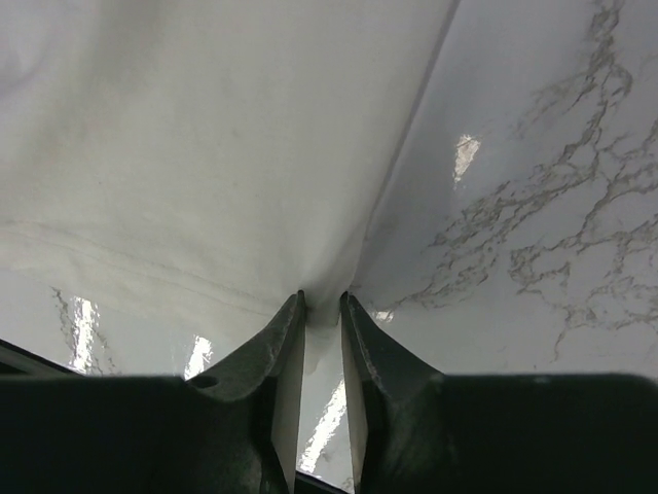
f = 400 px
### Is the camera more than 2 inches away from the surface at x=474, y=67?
yes

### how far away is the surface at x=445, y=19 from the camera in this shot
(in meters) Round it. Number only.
0.11

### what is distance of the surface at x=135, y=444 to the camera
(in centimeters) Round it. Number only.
3

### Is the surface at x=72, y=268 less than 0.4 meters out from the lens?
yes

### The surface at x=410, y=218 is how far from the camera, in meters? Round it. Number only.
0.14

